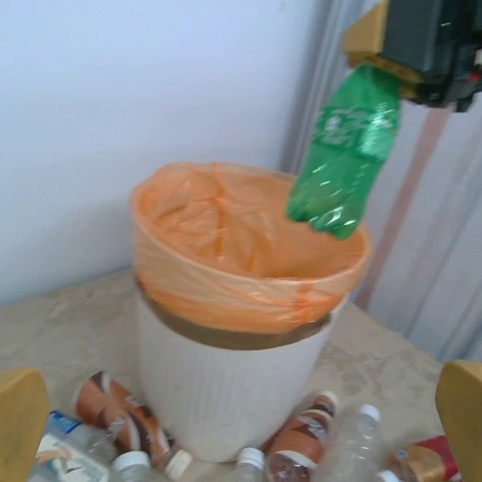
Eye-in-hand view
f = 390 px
Q: Someone wants to drag the green bottle to the orange bag near 255,288. Do they drag it right or left in the picture?
A: Left
Q: Measured from the orange bag near 255,288, is the green bottle up or down in the camera frame?
A: Up
